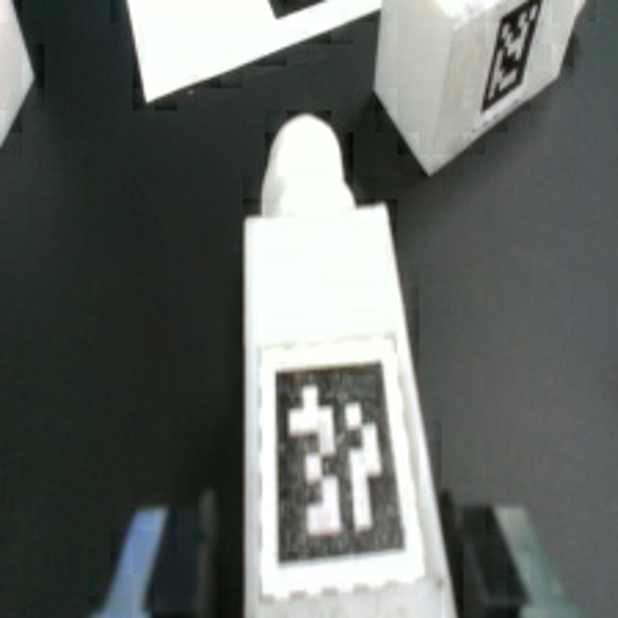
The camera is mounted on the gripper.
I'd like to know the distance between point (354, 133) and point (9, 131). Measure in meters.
Somewhere around 0.116 meters.
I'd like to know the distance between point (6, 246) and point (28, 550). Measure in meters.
Somewhere around 0.058 meters.
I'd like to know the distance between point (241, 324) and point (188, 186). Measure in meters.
Somewhere around 0.036 meters.
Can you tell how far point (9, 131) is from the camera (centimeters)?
It's 14.7 centimeters away.
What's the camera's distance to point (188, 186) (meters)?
Its depth is about 0.137 meters.
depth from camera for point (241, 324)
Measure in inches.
Approximately 4.7 inches.
